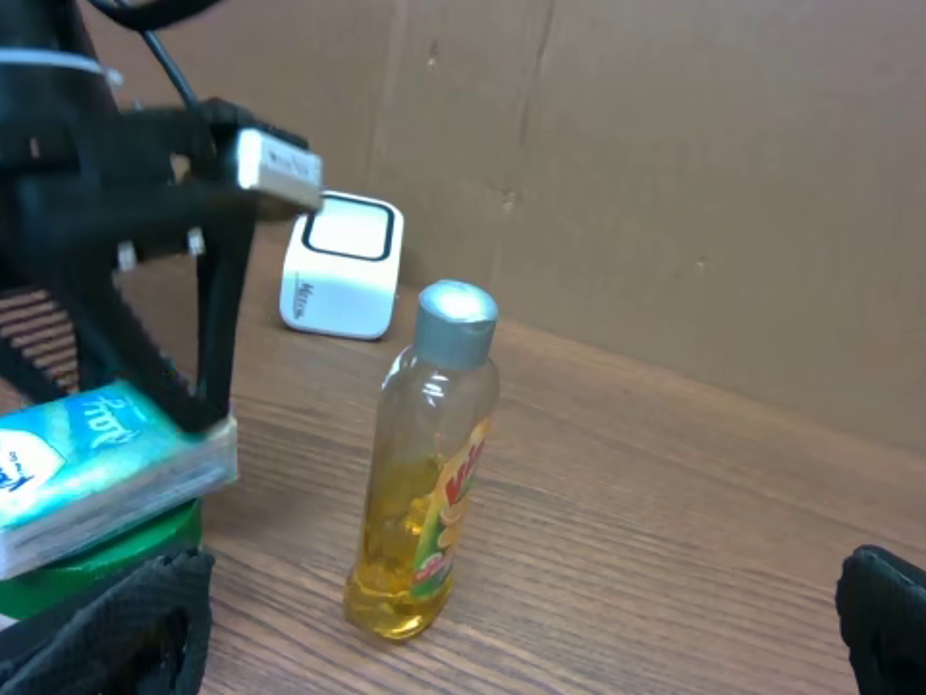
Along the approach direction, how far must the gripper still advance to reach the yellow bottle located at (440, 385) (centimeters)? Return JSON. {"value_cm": 14.0}
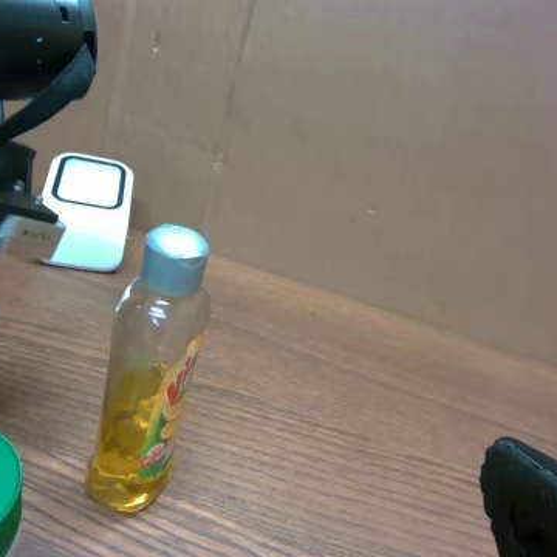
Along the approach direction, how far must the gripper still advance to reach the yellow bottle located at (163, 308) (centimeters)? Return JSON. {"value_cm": 14.1}
